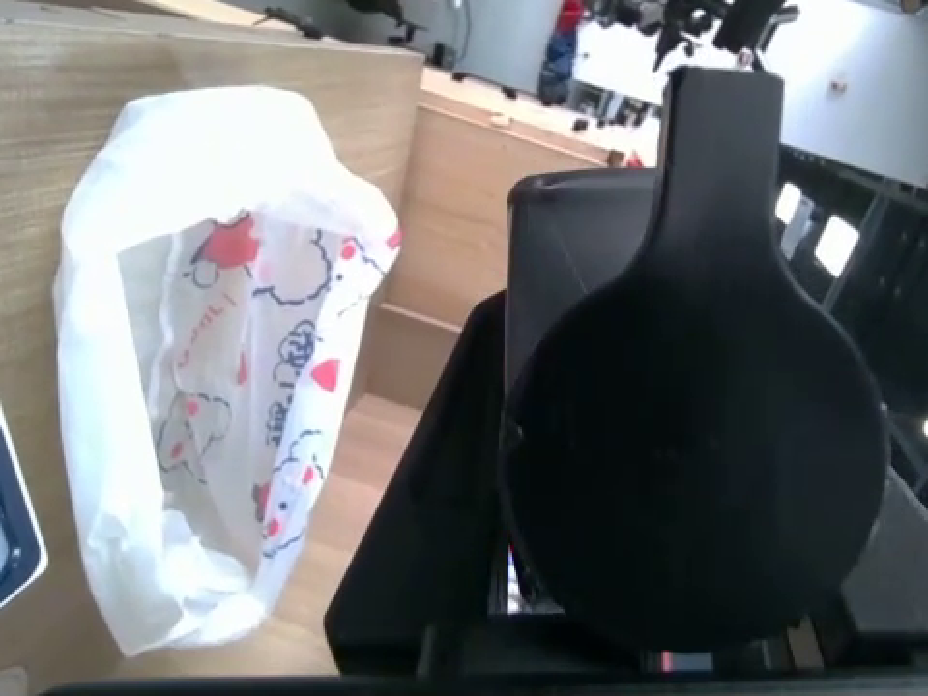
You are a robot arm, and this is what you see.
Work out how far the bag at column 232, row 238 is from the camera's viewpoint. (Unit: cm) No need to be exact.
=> about 45 centimeters
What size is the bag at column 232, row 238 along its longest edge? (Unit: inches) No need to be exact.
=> about 13 inches
